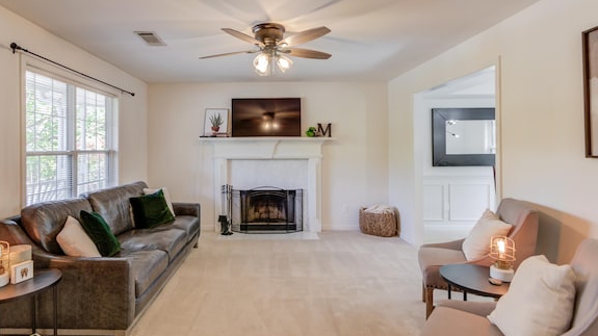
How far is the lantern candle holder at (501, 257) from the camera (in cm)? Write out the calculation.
Opposite edges: (503, 236), (502, 283)
Real span ≈ 32.7 cm
Apparent span = sqrt((503 - 502)^2 + (283 - 236)^2) = 47 px
Focal length ≈ 320 px
Depth = focal length * real span / apparent span = 320 * 32.7 / 47 = 222.6 cm
